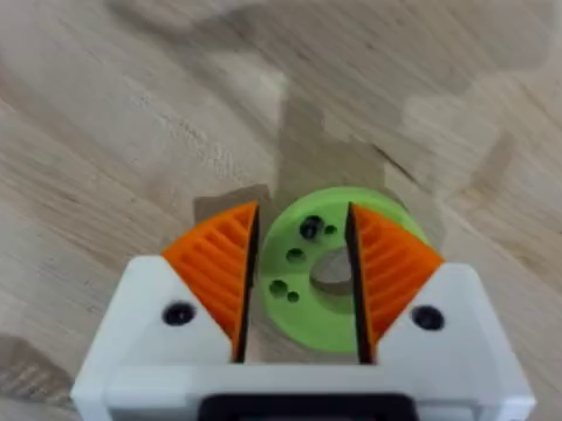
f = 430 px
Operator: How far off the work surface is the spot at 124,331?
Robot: It's 13.5 cm up.
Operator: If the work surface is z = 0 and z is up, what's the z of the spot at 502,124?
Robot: It's 0.0 cm up.
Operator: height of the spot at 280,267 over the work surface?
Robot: It's 1.9 cm up.
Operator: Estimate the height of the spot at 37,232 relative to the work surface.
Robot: Its height is 0.0 cm.
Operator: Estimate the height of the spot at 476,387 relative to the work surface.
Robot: It's 14.8 cm up.
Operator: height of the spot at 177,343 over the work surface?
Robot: It's 13.8 cm up.
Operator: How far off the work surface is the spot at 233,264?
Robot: It's 11.1 cm up.
